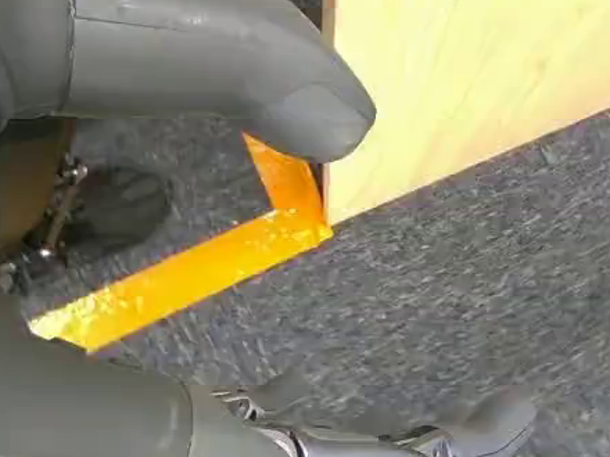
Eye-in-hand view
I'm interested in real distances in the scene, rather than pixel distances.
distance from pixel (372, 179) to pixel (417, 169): 75 mm
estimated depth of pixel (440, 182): 749 mm
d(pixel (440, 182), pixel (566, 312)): 227 mm
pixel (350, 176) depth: 566 mm
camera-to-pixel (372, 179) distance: 606 mm
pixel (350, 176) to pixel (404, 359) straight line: 263 mm
